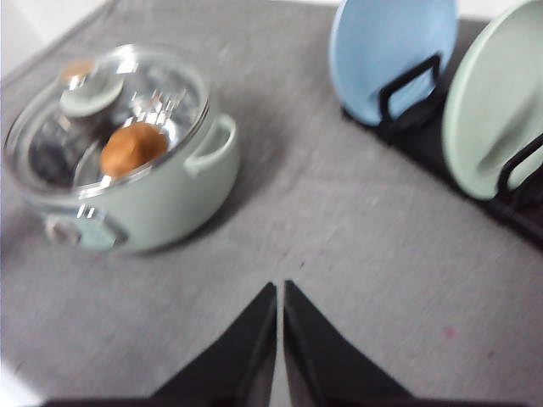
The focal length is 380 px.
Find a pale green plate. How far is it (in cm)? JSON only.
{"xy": [493, 118], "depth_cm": 40.1}
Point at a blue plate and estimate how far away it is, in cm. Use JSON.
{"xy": [382, 37], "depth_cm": 48.2}
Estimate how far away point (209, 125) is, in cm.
41.3
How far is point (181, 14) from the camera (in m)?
0.83
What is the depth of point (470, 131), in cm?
37.8
